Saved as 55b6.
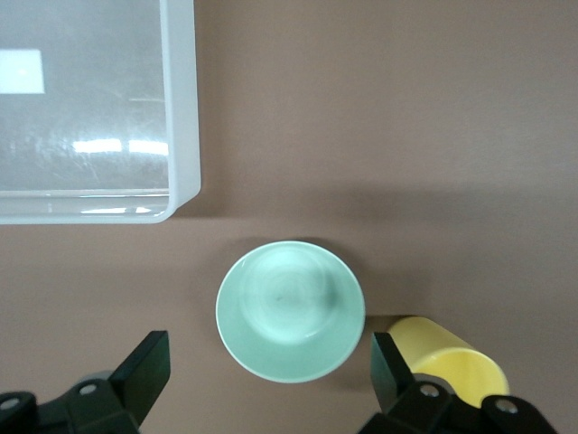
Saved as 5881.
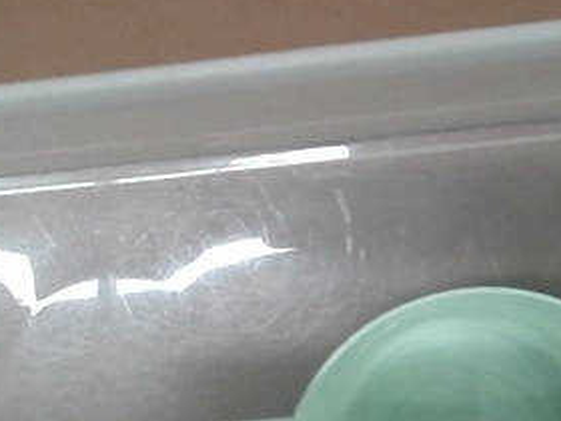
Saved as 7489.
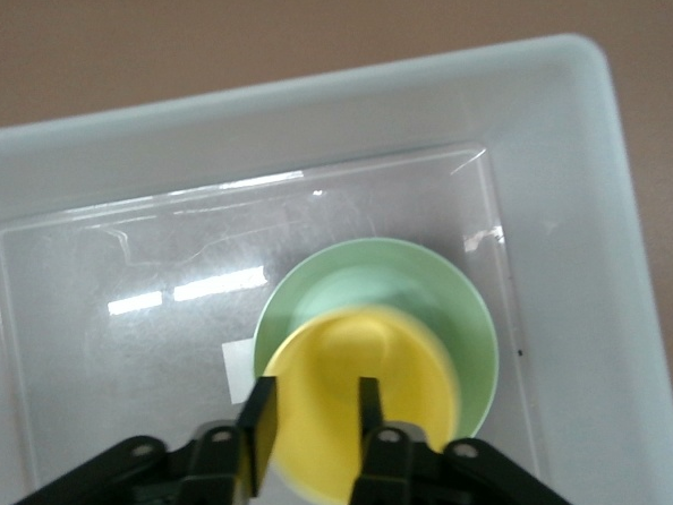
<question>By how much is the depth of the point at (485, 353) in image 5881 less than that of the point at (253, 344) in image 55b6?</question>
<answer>4.6 centimetres</answer>
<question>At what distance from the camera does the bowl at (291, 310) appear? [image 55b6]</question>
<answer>32.4 centimetres</answer>
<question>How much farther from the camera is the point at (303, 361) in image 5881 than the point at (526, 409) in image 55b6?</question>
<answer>17.4 centimetres</answer>
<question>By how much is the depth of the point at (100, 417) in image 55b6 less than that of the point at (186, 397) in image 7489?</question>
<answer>16.7 centimetres</answer>
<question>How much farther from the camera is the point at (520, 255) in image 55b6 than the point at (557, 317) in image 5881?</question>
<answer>8.6 centimetres</answer>
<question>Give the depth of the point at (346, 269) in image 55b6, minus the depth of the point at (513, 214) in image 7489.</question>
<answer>3.8 centimetres</answer>
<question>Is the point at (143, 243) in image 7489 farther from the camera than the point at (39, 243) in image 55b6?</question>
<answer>no</answer>
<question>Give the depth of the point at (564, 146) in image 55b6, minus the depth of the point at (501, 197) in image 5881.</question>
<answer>4.3 centimetres</answer>
